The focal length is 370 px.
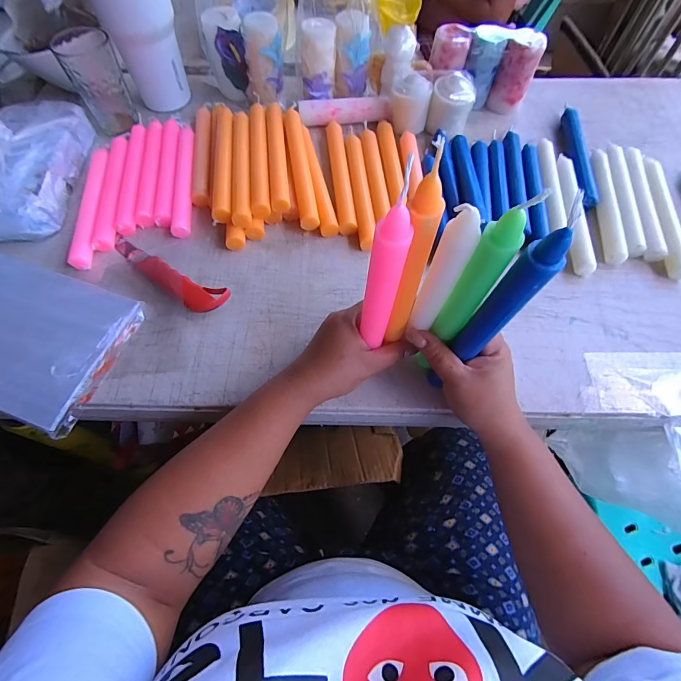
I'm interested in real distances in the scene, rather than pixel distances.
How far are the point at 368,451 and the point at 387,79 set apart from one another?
0.565 meters

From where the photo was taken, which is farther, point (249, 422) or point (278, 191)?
point (278, 191)

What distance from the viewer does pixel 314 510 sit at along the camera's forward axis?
3.278 ft

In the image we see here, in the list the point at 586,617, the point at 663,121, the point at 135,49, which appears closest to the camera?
the point at 586,617

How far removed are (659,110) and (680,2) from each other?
137.5 cm

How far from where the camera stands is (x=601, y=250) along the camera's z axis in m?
0.460

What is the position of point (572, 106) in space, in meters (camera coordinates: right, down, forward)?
(0.365, -0.370, 0.598)

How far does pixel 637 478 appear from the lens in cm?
47.6

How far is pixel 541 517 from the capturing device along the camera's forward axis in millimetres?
301

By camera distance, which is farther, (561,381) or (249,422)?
(561,381)

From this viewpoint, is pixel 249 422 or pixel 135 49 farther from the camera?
pixel 135 49

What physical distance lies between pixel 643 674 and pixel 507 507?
0.390ft

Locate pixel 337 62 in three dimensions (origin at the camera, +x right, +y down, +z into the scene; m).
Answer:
(-0.005, -0.410, 0.552)

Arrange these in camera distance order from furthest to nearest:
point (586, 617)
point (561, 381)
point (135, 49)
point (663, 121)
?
1. point (663, 121)
2. point (135, 49)
3. point (561, 381)
4. point (586, 617)

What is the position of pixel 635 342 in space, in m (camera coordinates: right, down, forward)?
(0.317, 0.003, 0.407)

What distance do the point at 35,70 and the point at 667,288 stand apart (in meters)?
0.962

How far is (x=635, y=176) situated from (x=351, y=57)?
1.389 feet

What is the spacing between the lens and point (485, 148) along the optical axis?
1.758 feet

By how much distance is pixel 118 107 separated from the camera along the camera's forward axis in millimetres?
531

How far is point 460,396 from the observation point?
31.4cm

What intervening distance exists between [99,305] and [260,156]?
0.897 ft

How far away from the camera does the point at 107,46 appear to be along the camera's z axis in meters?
0.487

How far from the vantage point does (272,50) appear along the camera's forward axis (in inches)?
20.70
